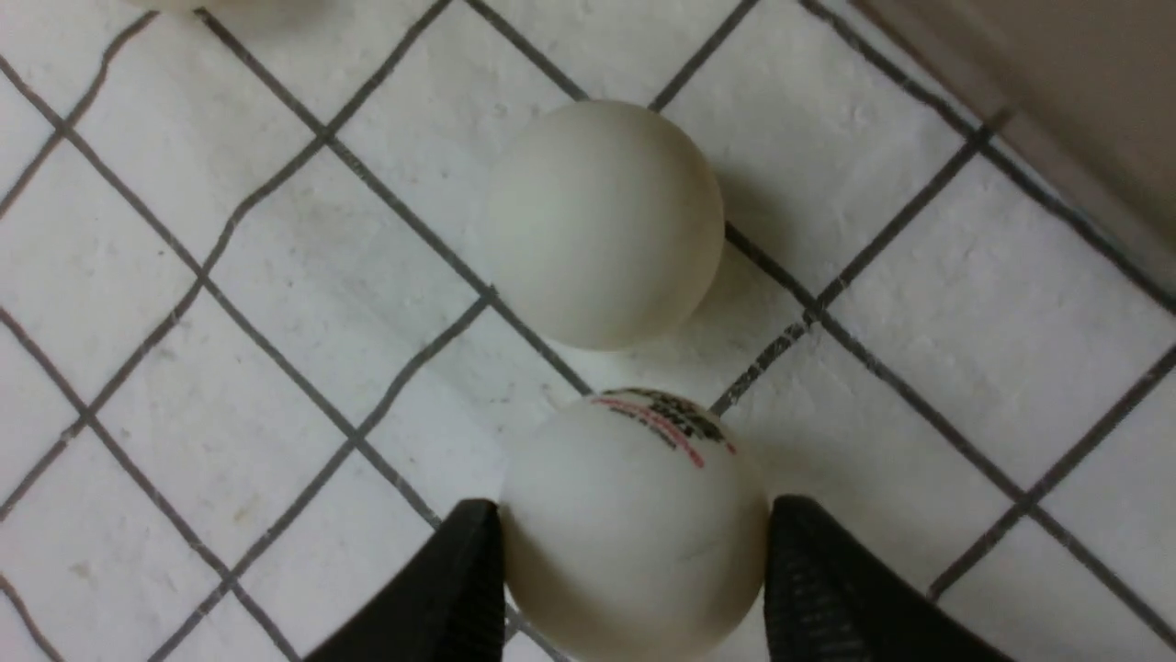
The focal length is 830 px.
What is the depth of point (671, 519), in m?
0.108
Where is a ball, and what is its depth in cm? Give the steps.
Location: (602, 240)
Opposite edges: (603, 101), (603, 348)
Span in the image = 348 - 101 = 247 px
True span: about 3.9 cm
Depth = focal length * true span / span in the image = 830 * 3.9 / 247 = 13.1 cm
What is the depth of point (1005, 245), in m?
0.145
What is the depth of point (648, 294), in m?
0.127
